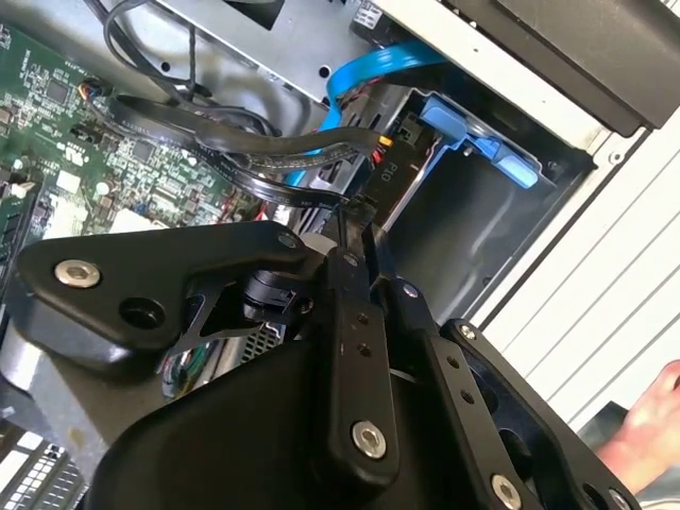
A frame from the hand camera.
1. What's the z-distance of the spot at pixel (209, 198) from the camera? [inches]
The spot at pixel (209, 198) lies at roughly 11.6 in from the camera.
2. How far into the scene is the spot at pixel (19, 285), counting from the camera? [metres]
In camera coordinates, the spot at pixel (19, 285) has a depth of 0.067 m.
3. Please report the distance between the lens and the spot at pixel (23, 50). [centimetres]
The spot at pixel (23, 50) lies at roughly 25.7 cm from the camera.
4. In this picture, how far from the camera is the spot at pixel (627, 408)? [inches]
Seen from the camera, the spot at pixel (627, 408) lies at a depth of 22.7 in.
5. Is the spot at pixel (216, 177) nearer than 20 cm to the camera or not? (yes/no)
no
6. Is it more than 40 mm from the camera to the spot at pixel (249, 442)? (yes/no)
yes
